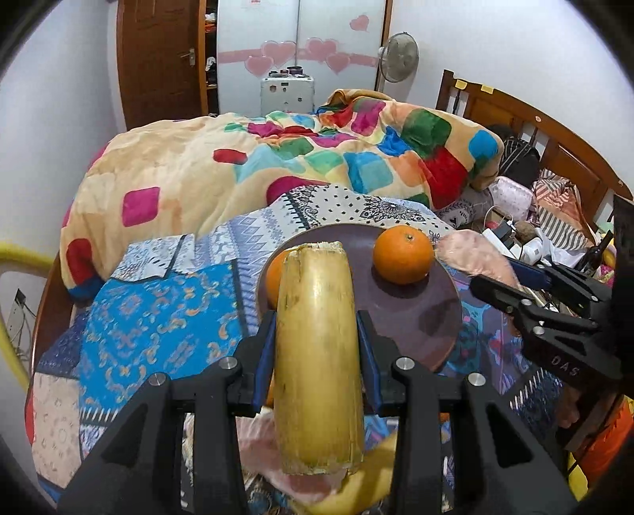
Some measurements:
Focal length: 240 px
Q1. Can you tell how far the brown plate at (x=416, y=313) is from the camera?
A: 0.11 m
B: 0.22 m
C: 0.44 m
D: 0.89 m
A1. B

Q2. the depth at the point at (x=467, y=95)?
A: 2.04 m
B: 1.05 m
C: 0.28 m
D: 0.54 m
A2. B

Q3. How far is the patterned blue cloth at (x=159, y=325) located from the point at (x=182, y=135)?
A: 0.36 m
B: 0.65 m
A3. B

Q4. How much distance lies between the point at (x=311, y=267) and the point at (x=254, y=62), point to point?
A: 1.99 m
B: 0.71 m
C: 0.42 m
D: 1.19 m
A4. A

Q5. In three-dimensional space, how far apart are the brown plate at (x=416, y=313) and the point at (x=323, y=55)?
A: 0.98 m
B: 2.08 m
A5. B

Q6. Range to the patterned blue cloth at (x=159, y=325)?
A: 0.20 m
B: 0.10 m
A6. A

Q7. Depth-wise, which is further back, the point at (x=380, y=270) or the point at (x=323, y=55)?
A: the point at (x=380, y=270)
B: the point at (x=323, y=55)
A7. B

